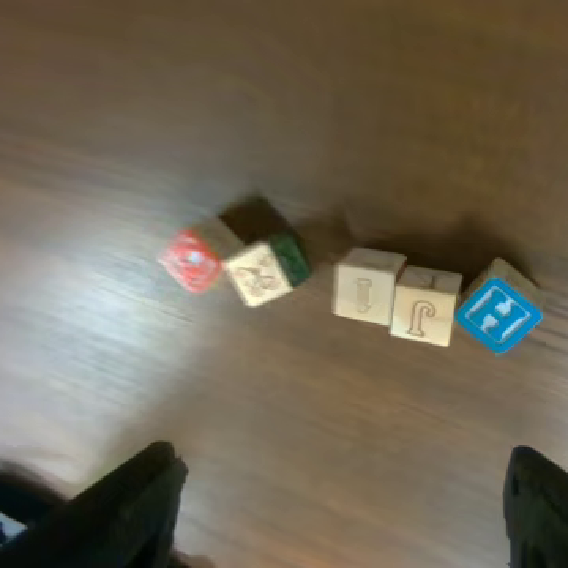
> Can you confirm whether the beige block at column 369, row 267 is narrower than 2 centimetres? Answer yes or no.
No
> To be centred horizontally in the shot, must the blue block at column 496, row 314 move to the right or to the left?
Left
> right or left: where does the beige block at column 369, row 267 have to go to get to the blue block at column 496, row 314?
Right
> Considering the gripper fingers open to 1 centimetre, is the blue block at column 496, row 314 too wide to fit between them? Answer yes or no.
Yes
